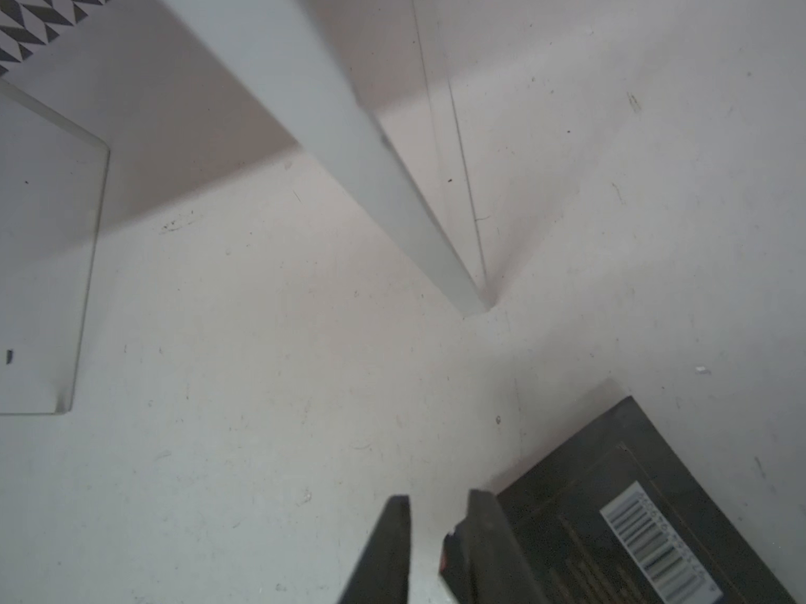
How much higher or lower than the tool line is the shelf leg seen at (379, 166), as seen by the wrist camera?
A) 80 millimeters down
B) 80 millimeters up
B

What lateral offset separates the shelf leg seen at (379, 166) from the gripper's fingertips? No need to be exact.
6 millimeters to the left.

